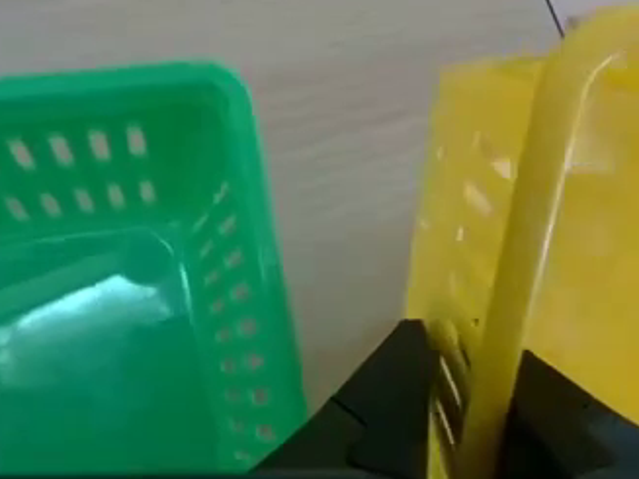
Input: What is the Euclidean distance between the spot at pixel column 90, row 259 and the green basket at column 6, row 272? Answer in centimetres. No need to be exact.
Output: 2
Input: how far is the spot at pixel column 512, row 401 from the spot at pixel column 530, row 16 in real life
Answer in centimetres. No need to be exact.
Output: 18
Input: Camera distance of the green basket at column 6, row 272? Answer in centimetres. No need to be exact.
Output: 17
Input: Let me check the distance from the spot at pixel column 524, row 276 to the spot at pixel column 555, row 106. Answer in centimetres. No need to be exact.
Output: 2
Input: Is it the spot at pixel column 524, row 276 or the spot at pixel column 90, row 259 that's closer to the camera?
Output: spot at pixel column 524, row 276
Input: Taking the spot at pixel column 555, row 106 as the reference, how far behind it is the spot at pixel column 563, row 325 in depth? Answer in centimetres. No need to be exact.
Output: 8
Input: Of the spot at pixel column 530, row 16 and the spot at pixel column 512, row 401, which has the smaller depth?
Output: spot at pixel column 512, row 401
